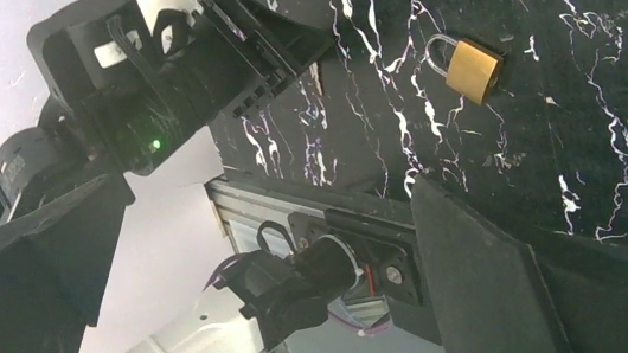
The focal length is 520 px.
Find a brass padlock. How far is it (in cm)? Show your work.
Pixel: (474, 66)
Opposite edges: (449, 85), (471, 42)
Apparent size = √((471 − 449)² + (85 − 42)²) = 48 px
Actual size ≈ 3.4 cm
Depth = focal length × actual size ÷ apparent size = 520 × 3.4 ÷ 48 = 36.8 cm
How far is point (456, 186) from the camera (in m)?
0.41
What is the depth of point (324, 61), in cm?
48.3
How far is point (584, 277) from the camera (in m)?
0.07
